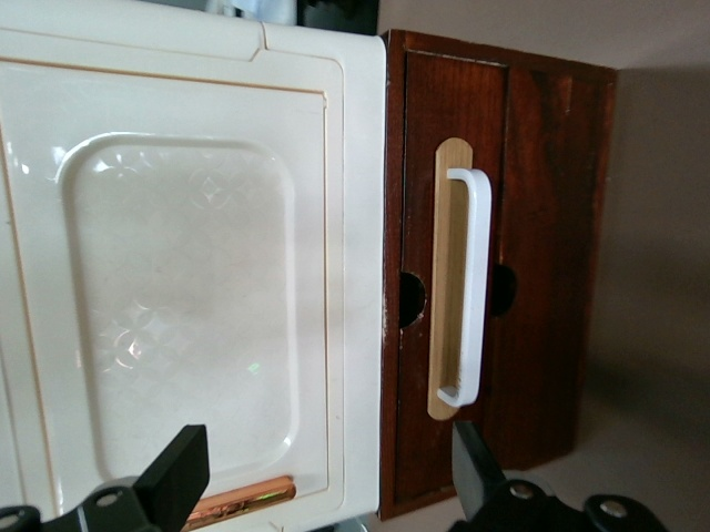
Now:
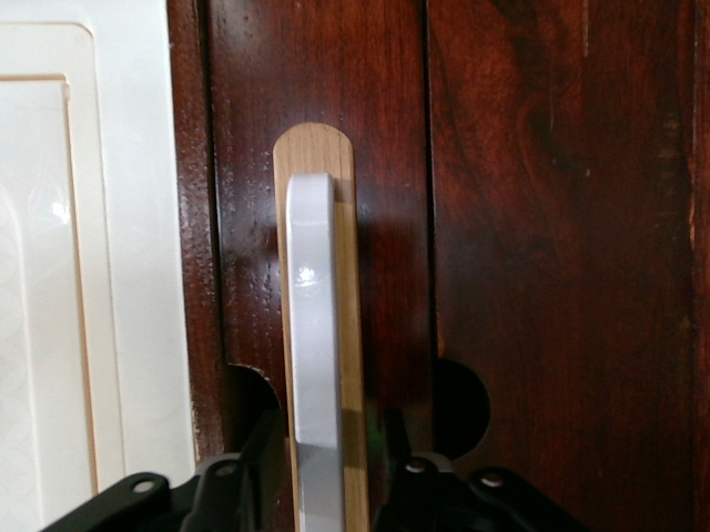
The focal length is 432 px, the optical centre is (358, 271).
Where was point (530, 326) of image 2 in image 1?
[536, 246]
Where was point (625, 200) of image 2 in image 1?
[573, 187]
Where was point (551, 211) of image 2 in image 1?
[548, 191]
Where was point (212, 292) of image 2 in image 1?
[399, 230]
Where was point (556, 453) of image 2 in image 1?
[539, 308]
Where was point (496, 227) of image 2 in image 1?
[527, 198]
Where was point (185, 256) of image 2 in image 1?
[388, 209]
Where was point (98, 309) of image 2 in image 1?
[332, 242]
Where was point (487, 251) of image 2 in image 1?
[523, 209]
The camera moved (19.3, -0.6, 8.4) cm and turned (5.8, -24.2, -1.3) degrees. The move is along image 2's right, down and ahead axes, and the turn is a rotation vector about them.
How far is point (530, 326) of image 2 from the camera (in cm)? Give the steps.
Same point in image 1: (536, 246)
Lens distortion: small
Without the rotation = (536, 246) rotated by (-5.8, 24.2, 1.3) degrees = (815, 297)
Shift in x = 815 - 530 = 285 px
Pixels from centre = 815 - 358 = 457 px
Depth = (focal length * move right - pixels from centre * move ahead) / shift = (432 * 19.3 - 457 * 8.4) / 285 = (8337.6 - 3838.8) / 285 = 4498.8 / 285 = 15.8 cm
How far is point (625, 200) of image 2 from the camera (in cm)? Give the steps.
Same point in image 1: (573, 187)
Lens distortion: small
Without the rotation = (573, 187) rotated by (-5.8, 24.2, 1.3) degrees = (879, 217)
Shift in x = 879 - 625 = 254 px
Pixels from centre = 879 - 358 = 521 px
Depth = (focal length * move right - pixels from centre * move ahead) / shift = (432 * 19.3 - 521 * 8.4) / 254 = (8337.6 - 4376.4) / 254 = 3961.2 / 254 = 15.6 cm
